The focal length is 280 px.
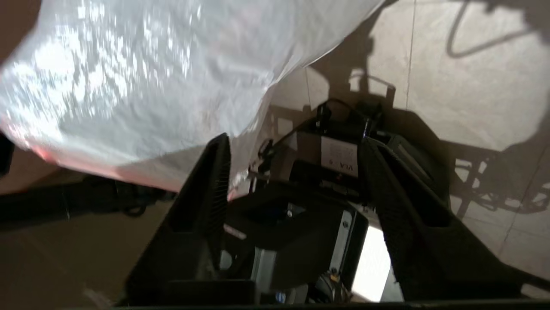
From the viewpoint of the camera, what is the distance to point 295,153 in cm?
76.0

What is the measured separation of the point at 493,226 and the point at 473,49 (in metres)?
0.533

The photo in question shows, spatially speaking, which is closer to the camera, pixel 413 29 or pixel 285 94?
pixel 413 29

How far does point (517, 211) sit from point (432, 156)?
0.862ft

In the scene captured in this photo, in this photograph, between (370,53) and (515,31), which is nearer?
(515,31)

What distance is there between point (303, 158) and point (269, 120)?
0.390m

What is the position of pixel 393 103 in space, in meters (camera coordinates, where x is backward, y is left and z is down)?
(-0.788, -0.333, -0.144)

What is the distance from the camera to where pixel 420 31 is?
65.4 cm

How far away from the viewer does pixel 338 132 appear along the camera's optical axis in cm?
66.2

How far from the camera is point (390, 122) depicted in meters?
0.822

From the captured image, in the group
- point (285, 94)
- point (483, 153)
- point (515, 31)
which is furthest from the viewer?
point (285, 94)

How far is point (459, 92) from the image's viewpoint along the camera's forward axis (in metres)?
0.676

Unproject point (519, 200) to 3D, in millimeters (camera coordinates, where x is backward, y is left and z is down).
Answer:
(-734, -650, 123)

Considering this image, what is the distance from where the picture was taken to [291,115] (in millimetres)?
1034

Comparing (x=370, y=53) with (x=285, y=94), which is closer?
(x=370, y=53)

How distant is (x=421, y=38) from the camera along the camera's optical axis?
0.662 meters

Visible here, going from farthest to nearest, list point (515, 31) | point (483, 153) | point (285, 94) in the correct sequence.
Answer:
point (285, 94) → point (483, 153) → point (515, 31)

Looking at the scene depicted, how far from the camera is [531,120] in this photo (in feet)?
2.042

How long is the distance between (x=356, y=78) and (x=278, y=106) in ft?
1.077

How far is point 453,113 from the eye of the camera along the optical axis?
2.325ft

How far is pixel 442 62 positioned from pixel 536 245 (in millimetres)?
596

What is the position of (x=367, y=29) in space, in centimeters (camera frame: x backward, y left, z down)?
(-71.8, -23.6, -32.6)

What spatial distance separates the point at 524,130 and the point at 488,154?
0.095 metres
